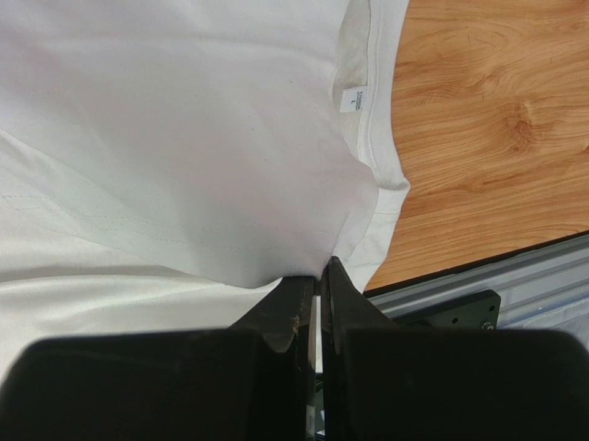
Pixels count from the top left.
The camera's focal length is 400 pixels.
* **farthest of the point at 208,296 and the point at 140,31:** point at 208,296
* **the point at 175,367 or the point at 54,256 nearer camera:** point at 175,367
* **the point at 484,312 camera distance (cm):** 35.1
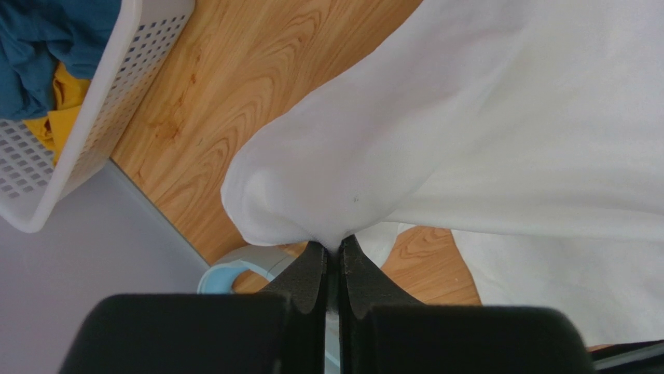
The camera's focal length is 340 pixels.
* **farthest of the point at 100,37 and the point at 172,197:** point at 172,197
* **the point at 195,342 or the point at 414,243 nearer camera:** point at 195,342
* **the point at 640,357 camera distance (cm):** 28.8
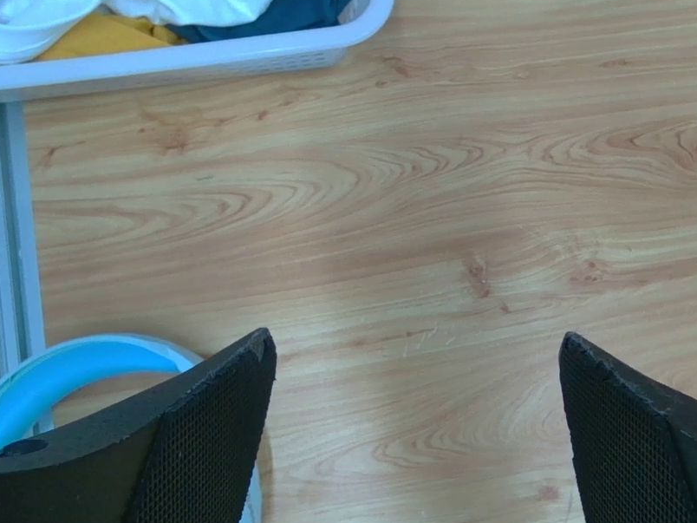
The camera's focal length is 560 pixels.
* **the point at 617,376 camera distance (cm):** 10.0
